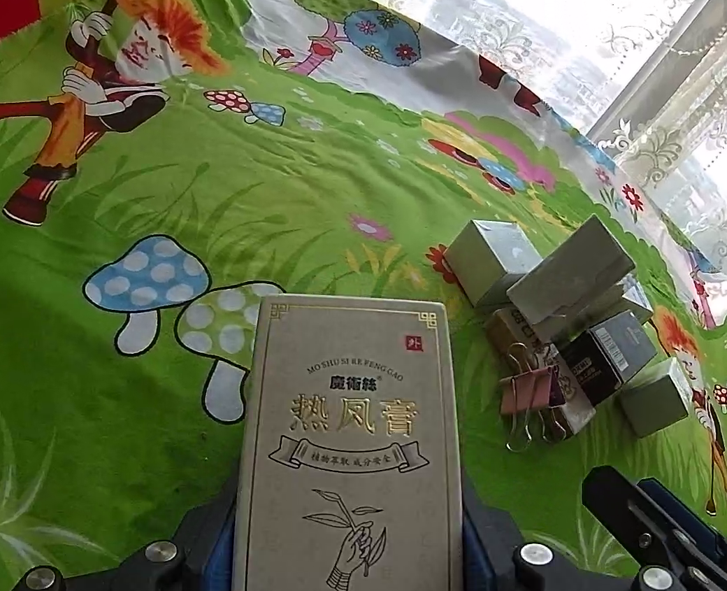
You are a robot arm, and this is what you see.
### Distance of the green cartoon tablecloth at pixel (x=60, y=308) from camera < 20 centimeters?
yes

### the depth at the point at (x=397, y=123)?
about 37.8 centimeters

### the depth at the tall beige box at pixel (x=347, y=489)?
about 8.8 centimeters

